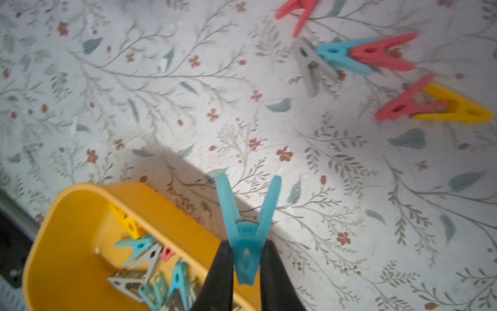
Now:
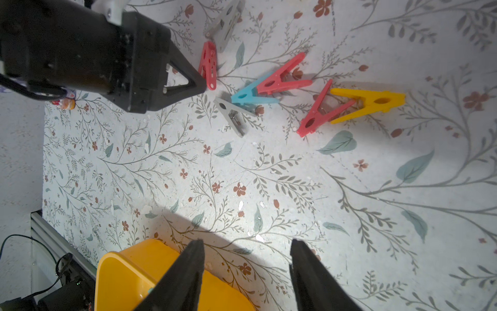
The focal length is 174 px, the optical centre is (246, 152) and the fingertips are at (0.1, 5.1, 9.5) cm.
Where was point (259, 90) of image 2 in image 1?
[355, 52]
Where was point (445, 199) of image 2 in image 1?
[477, 213]
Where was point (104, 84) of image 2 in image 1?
out of view
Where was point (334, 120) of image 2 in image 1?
[416, 115]
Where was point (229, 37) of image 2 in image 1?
out of view
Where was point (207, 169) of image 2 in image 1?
[249, 120]
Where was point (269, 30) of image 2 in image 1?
out of view
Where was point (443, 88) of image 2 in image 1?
out of view
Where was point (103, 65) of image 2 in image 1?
out of view
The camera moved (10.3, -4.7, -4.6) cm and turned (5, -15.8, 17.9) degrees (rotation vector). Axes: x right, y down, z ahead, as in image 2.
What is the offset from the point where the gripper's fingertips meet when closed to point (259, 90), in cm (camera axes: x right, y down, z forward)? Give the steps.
In image 1: (355, 52)
Lens distortion: small
With the camera's turn undone = (355, 52) rotated by (-5, 15.8, -17.9) degrees = (383, 12)
Disparity in x = 383 - 259 = 124 px
Pixels from centre = 383 - 246 = 137 px
Depth = (focal length * move right - pixels from centre * move ahead) / disparity = (174 * 10.3 - 137 * (-4.6)) / 124 = (1792.2 - (-630.2)) / 124 = 2422.4 / 124 = 19.5 cm
Right of the camera ~ 1.5 cm
Down from the camera ~ -6.5 cm
From the fingertips = (right, down, depth) - fingertips = (1.5, -6.5, 19.5) - (0.1, 5.1, 9.5) = (1.4, -11.6, 10.0) cm
Is that point where the fingertips would close? no
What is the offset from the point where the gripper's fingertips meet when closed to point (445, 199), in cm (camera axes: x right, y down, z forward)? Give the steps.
In image 1: (477, 213)
Lens distortion: small
With the camera's turn undone = (477, 213) rotated by (-5, 15.8, -17.9) degrees = (728, 139)
Disparity in x = 728 - 445 = 283 px
Pixels from centre = 728 - 246 = 482 px
Depth = (focal length * move right - pixels from centre * move ahead) / disparity = (174 * 10.3 - 482 * (-4.6)) / 283 = (1792.2 - (-2217.2)) / 283 = 4009.4 / 283 = 14.2 cm
Right of the camera ~ 16.3 cm
Down from the camera ~ 3.6 cm
From the fingertips = (right, down, depth) - fingertips = (16.3, 3.6, 14.2) - (0.1, 5.1, 9.5) = (16.2, -1.5, 4.7) cm
Is that point where the fingertips would close? no
